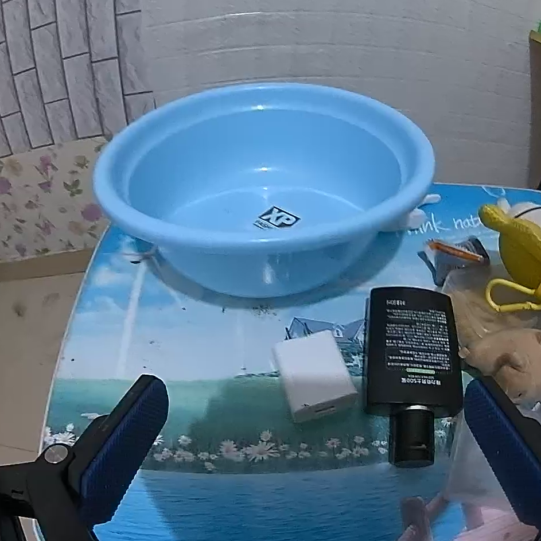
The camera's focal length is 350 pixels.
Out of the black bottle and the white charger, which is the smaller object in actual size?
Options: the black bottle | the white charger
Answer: the white charger
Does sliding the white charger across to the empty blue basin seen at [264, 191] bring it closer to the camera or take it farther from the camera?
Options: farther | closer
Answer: farther
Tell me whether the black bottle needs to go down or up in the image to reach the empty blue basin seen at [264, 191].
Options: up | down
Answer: up
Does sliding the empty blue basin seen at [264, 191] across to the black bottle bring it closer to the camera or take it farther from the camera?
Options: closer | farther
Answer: closer
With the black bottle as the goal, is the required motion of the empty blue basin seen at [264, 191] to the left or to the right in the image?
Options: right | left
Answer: right
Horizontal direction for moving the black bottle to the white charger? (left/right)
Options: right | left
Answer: left
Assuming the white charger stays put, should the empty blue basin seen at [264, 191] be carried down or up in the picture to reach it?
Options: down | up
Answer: down
